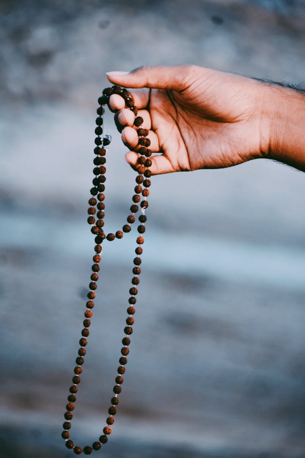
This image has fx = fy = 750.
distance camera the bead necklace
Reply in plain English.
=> The z-distance from the camera to the bead necklace is 59.8 centimeters.
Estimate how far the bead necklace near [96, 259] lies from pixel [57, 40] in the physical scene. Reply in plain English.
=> The actual distance between pixel [57, 40] and the bead necklace near [96, 259] is close to 26.2 centimeters.
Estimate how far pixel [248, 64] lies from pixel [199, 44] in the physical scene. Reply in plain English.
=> The estimated distance from pixel [248, 64] to pixel [199, 44] is 5.4 centimeters.
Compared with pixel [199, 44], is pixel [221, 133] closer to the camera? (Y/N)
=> Y.
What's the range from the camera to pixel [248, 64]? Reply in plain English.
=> The distance from the camera to pixel [248, 64] comes out to 76.4 centimeters.
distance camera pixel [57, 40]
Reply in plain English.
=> The camera sees pixel [57, 40] at a depth of 74.5 centimeters.
